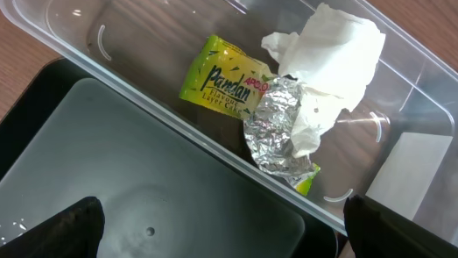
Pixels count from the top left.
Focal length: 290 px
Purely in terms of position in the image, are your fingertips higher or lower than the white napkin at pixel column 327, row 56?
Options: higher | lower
lower
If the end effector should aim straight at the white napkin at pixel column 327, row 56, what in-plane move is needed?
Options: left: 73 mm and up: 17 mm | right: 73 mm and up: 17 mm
right: 73 mm and up: 17 mm
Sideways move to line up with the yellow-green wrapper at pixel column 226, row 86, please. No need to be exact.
Right: 1 mm.
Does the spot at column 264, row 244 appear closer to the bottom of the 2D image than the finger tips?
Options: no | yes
yes
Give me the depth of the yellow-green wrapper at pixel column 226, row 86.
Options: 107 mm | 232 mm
232 mm
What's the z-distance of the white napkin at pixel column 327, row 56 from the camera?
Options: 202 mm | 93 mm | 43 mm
202 mm
